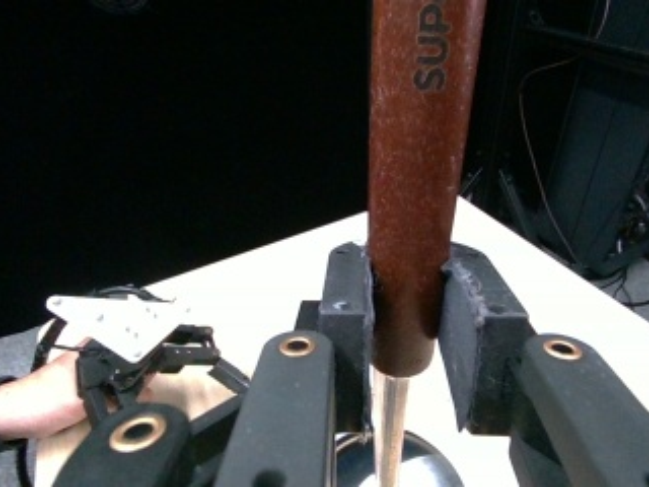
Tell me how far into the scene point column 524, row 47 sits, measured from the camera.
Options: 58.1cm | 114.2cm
114.2cm
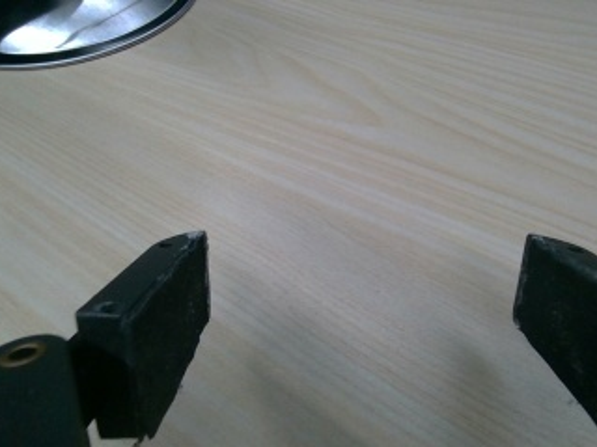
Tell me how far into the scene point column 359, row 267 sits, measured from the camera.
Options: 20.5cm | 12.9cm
12.9cm
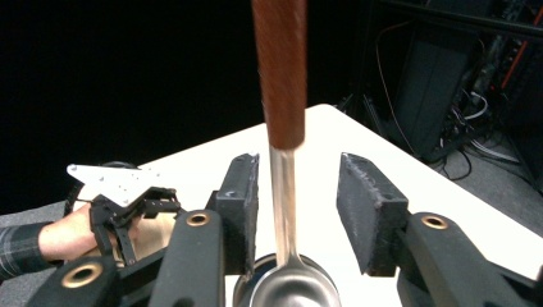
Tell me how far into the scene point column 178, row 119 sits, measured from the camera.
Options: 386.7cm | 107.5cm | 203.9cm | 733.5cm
107.5cm
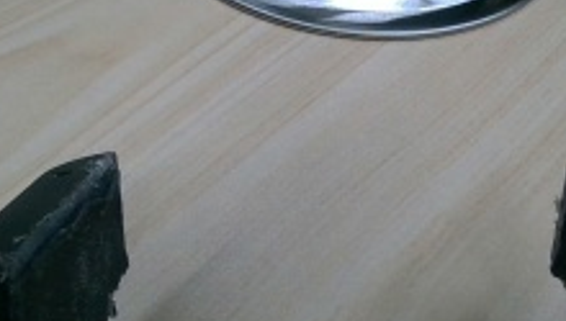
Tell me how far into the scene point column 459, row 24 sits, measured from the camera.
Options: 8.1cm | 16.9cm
16.9cm
